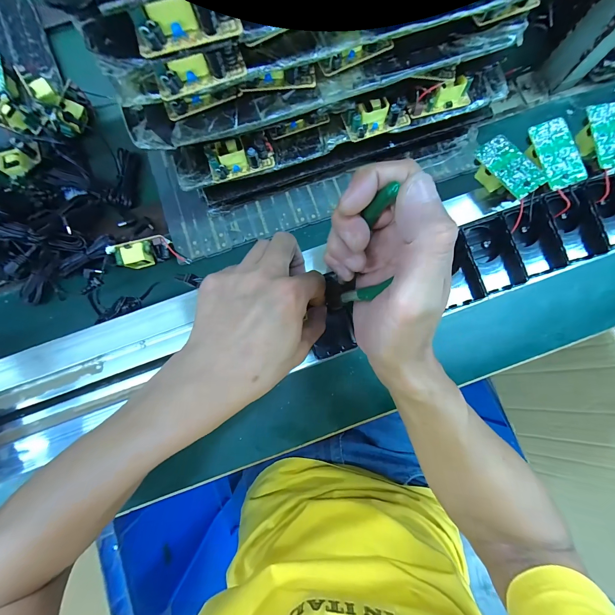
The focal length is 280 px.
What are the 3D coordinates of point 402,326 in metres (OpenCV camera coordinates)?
(0.050, 0.010, 0.149)

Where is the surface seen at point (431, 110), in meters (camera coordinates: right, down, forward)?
(0.127, -0.202, 0.291)

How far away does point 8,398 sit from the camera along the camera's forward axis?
27.9 centimetres

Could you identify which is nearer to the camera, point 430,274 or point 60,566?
point 430,274

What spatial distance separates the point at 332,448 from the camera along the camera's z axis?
0.421 meters

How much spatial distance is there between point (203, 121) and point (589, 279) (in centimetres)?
46.2

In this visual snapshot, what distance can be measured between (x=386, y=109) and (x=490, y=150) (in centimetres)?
10.7

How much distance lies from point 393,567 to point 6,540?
1.142 feet

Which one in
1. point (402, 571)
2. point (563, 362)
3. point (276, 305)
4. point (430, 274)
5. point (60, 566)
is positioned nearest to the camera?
point (430, 274)

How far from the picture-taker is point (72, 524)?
7.73 inches

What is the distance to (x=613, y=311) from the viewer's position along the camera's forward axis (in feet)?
1.116

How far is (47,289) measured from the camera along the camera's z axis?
13.43 inches

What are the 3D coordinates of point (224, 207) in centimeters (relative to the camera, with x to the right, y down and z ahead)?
(-10.2, -12.3, 34.9)

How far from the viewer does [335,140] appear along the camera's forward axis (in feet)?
0.966

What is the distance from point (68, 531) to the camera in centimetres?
19.9

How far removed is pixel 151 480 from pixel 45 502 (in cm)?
14.2

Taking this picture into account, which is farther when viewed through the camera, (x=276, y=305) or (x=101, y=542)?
(x=101, y=542)

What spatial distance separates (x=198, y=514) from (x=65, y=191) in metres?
0.582

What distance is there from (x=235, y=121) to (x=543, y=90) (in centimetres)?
41.5

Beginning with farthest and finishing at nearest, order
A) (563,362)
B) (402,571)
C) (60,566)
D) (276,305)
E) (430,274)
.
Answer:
(563,362)
(402,571)
(60,566)
(276,305)
(430,274)

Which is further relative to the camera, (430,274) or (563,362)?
(563,362)

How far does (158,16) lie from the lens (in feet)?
0.543

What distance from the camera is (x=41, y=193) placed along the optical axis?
0.318 metres
